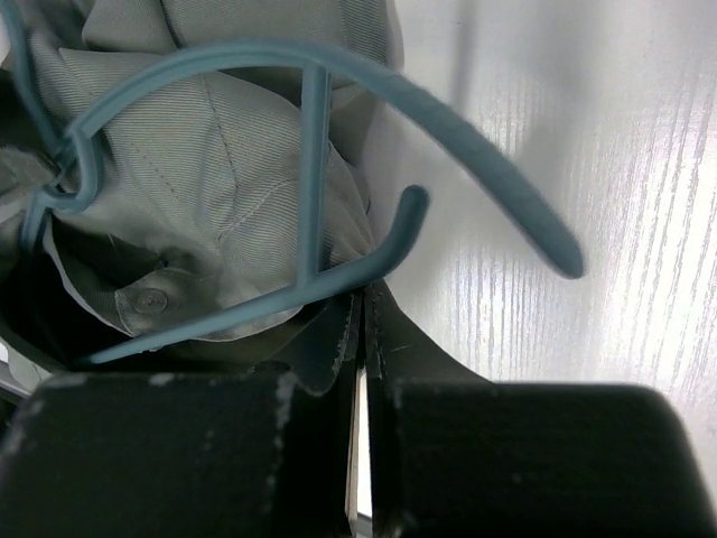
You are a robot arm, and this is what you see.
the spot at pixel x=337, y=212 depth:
18 centimeters
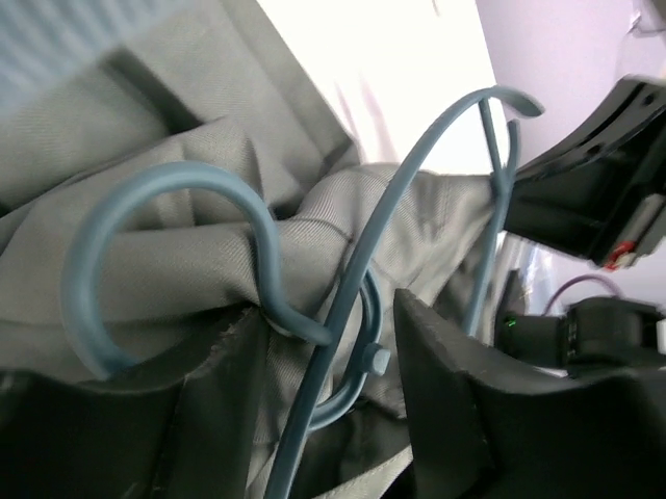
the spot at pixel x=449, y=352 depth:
9 centimeters
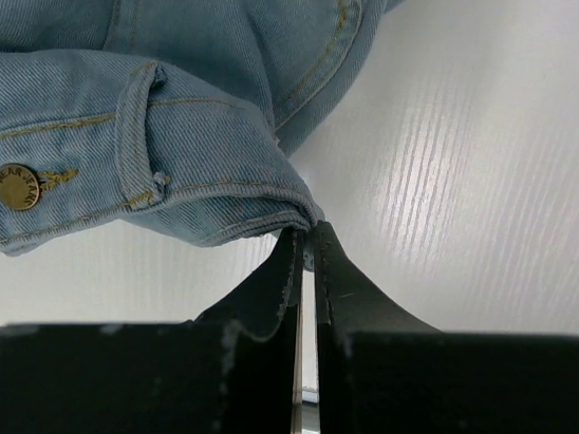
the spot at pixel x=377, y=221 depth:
25 centimeters
